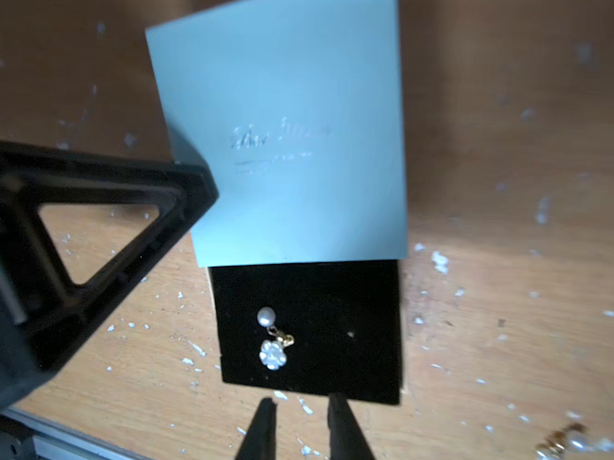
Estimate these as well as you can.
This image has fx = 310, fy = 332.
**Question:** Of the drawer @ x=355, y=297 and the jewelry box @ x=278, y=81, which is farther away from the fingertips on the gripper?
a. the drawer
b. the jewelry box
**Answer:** b

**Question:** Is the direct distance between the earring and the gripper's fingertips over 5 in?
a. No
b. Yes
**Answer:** a

